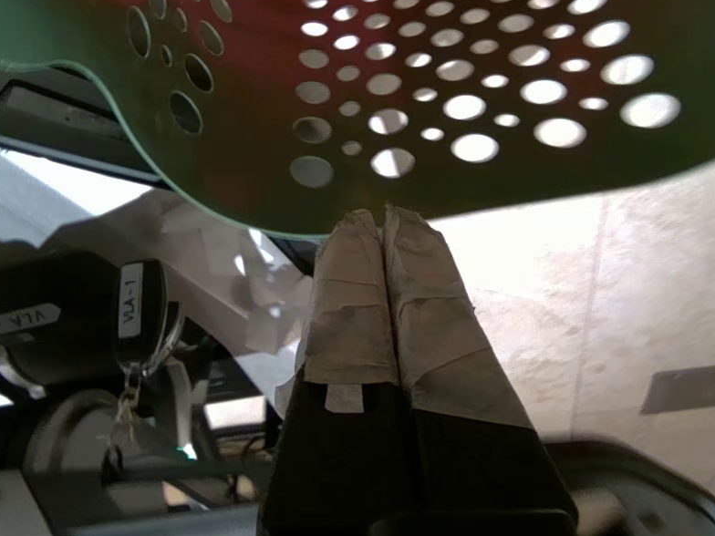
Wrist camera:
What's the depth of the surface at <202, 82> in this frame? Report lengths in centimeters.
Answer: about 28.7 centimeters
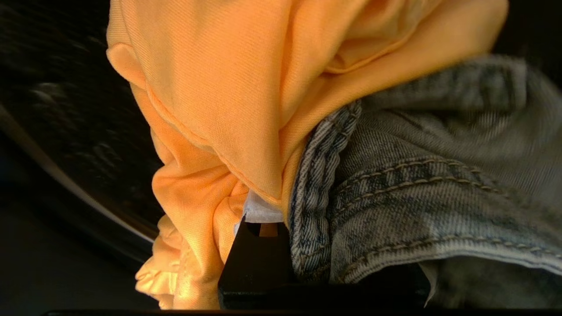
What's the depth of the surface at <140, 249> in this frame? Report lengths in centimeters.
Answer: about 24.5 centimeters
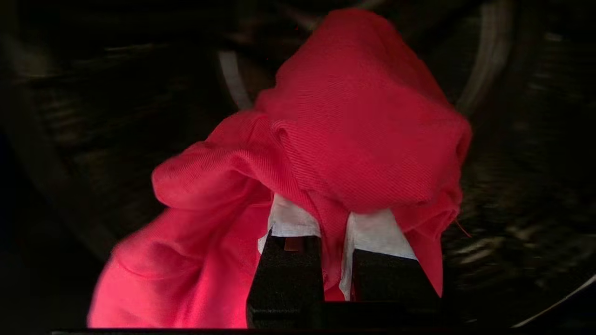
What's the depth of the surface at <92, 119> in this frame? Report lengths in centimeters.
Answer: about 30.9 centimeters
